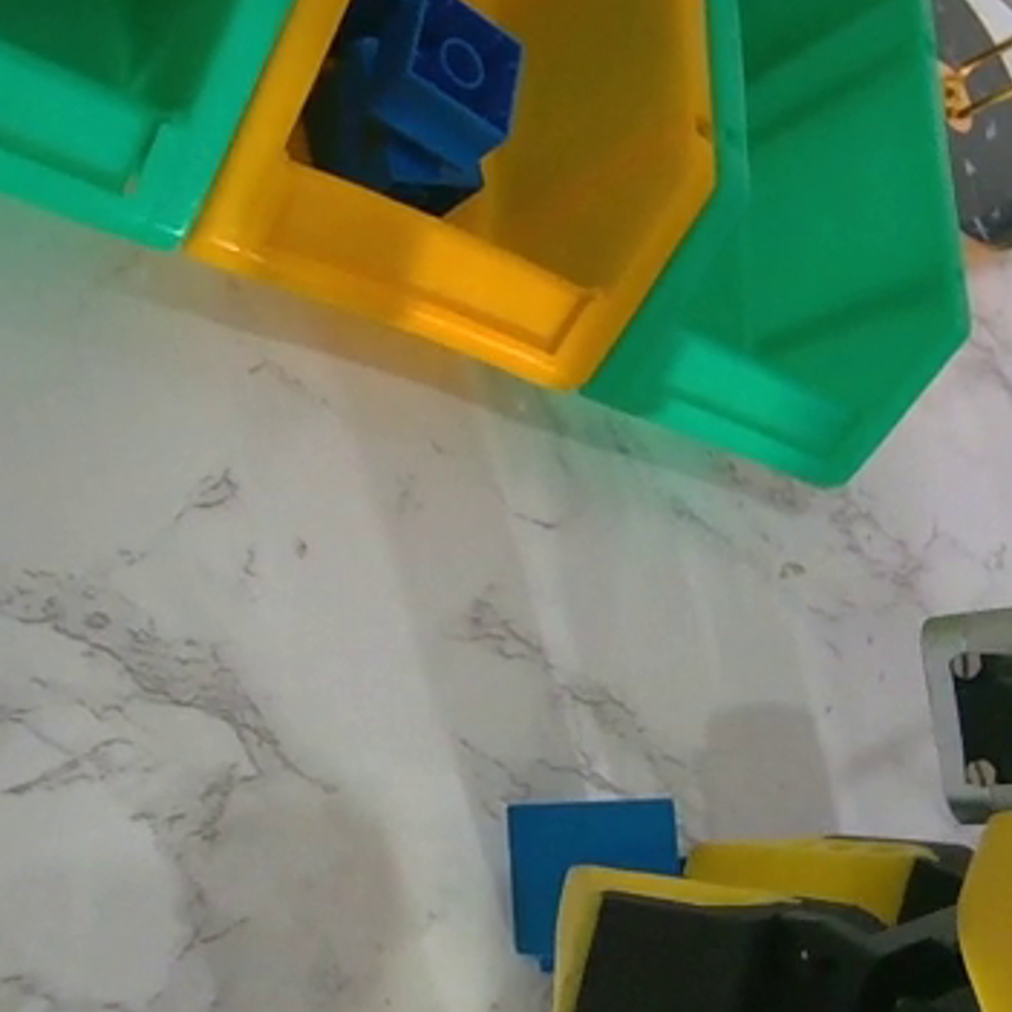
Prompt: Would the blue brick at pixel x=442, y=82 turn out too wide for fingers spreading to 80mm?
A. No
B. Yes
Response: A. No

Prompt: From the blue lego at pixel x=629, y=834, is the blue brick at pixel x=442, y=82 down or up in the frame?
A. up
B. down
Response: A. up

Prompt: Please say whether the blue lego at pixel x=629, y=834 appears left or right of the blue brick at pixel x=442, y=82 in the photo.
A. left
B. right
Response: B. right

